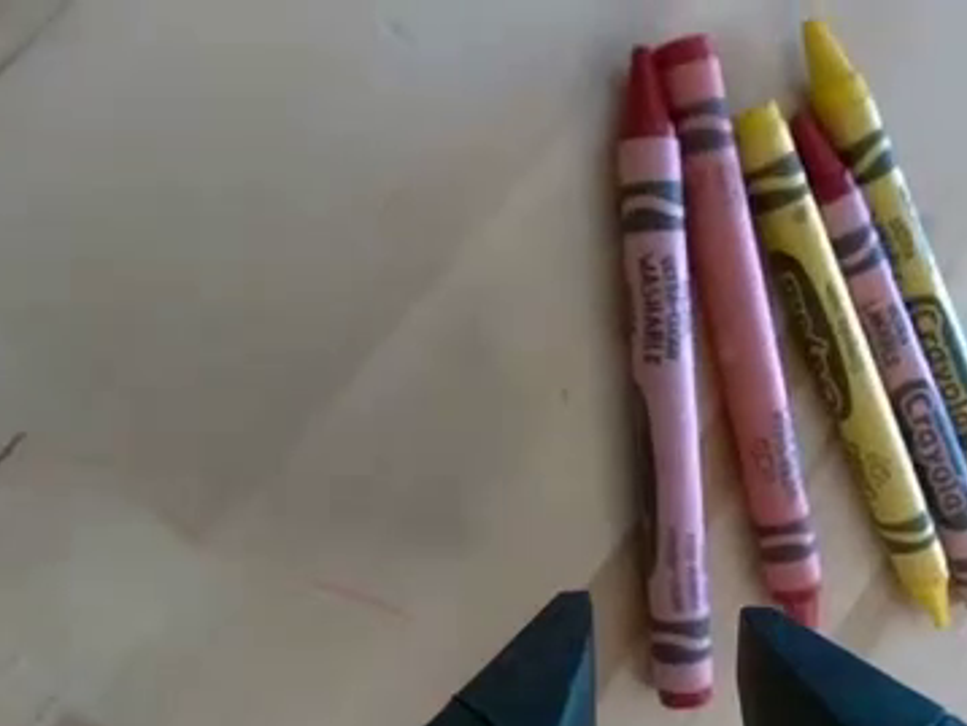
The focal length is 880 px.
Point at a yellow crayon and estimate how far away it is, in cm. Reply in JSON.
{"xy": [808, 282], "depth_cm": 12.9}
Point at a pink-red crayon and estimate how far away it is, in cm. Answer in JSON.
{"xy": [922, 416], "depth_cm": 14.1}
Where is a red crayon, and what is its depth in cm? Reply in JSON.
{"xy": [652, 192], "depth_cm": 11.6}
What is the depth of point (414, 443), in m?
0.112
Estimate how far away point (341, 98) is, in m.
0.103
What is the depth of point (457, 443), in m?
0.115
